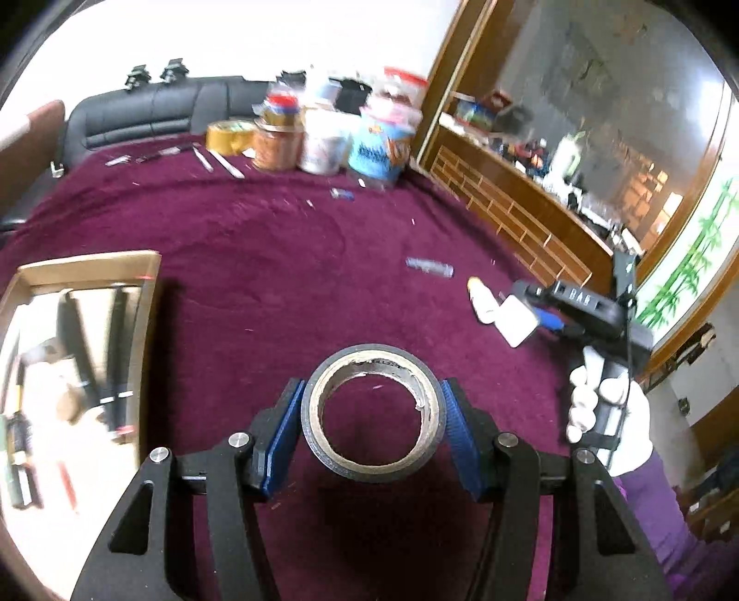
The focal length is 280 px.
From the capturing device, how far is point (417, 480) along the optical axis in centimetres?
17.6

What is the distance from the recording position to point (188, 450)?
0.455 ft

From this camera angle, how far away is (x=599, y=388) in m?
0.198

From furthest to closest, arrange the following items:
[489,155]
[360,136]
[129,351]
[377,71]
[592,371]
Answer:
[377,71] > [489,155] > [360,136] > [592,371] > [129,351]

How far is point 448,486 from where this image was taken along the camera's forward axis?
0.177 m

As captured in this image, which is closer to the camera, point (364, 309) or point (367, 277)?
point (364, 309)

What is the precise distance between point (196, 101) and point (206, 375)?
4.558ft

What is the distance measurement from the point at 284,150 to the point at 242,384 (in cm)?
37.9

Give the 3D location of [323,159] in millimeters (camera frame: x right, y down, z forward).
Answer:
(-82, -261, 432)

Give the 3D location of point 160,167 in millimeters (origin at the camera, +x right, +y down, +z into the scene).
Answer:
(-363, -250, 342)

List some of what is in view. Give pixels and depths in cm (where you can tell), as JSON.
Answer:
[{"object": "open cardboard box", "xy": [88, 272]}, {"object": "yellow tape roll", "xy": [227, 136], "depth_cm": 40.5}]

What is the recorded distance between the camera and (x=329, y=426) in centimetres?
18.6

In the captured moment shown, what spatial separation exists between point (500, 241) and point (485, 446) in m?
0.453

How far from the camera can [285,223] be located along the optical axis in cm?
32.6

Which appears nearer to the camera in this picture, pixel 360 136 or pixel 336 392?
pixel 336 392

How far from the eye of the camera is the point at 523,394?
0.855 ft

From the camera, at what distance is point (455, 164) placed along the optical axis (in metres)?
1.149

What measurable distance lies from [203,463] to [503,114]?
5.053 ft
